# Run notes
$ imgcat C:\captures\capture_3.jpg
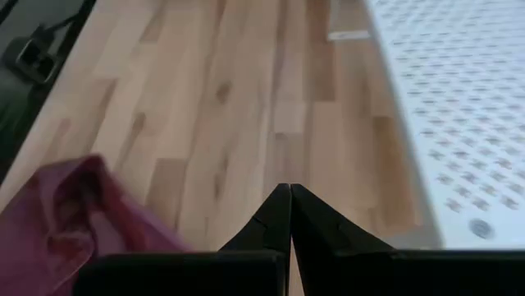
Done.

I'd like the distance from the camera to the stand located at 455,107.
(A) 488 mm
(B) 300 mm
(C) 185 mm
C

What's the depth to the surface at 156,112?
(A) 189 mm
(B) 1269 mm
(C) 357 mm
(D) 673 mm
C

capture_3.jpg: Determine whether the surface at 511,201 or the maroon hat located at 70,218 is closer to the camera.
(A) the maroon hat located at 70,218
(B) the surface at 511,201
B

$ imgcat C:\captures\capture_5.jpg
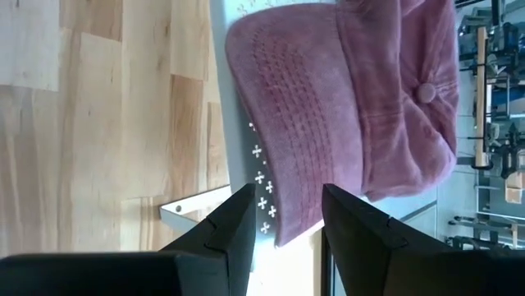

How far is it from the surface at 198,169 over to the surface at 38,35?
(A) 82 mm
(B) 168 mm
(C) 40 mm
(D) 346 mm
B

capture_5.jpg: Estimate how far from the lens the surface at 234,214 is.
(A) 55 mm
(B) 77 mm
B

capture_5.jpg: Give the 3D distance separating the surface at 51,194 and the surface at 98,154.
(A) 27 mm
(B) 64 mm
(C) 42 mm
C

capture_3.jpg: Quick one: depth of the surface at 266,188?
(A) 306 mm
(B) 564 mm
A

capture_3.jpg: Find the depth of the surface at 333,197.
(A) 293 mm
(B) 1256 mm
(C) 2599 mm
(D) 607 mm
A

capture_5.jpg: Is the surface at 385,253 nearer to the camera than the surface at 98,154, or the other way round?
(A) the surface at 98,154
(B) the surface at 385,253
B

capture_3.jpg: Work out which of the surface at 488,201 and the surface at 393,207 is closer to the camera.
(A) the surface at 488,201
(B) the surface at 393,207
A

